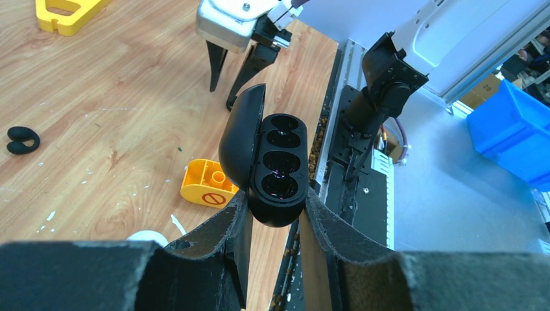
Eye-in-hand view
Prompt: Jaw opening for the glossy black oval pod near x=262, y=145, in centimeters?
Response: 3.9

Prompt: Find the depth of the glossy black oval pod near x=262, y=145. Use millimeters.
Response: 123

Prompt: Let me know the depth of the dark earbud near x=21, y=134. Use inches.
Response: 10.0

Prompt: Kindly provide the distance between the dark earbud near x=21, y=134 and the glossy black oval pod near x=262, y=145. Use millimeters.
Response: 264

